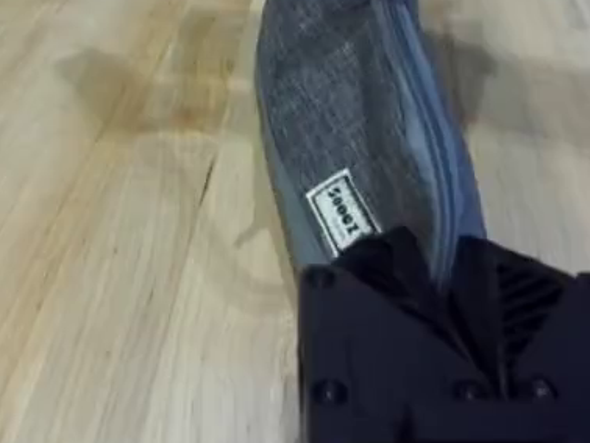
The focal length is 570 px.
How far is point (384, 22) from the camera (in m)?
0.217
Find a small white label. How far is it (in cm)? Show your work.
Pixel: (341, 209)
Edges: (319, 222), (361, 201)
Apparent span = sqrt((361 - 319)^2 + (222 - 201)^2) = 47 px
Physical span: about 1.8 cm
Distance = focal length * physical span / apparent span = 570 * 1.8 / 47 = 21.8 cm
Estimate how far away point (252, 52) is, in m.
0.360
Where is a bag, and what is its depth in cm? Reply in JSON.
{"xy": [372, 170], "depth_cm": 21.6}
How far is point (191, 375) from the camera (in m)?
0.223
